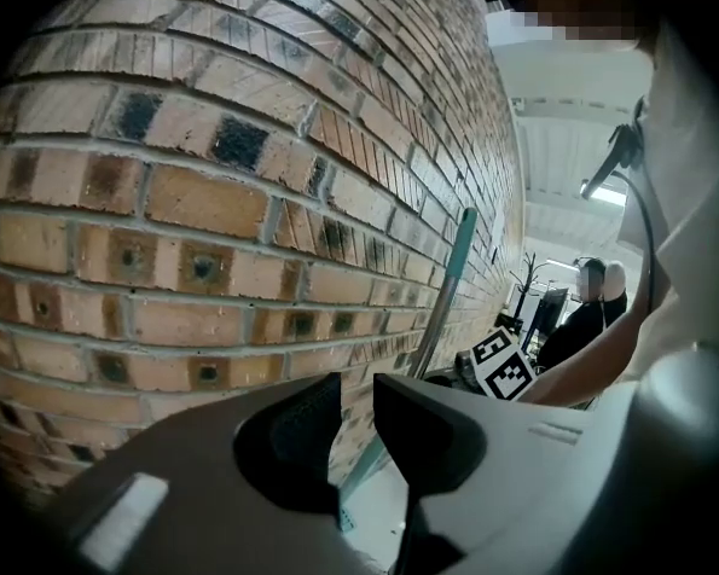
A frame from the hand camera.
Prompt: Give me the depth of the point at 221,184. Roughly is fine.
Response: 5 inches

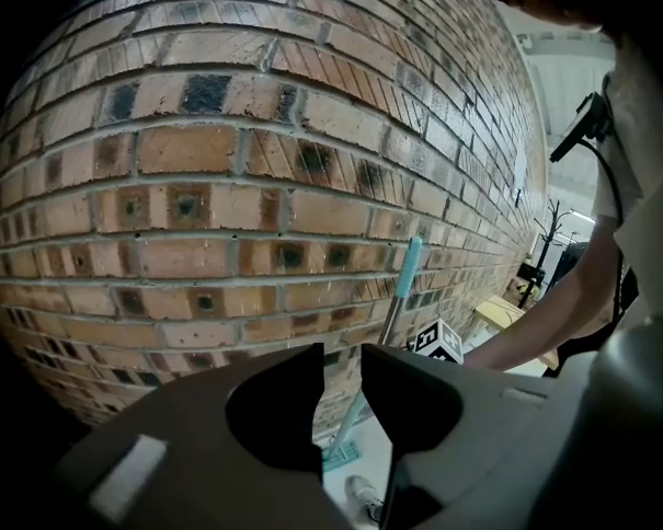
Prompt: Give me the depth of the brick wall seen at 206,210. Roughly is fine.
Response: 6 inches

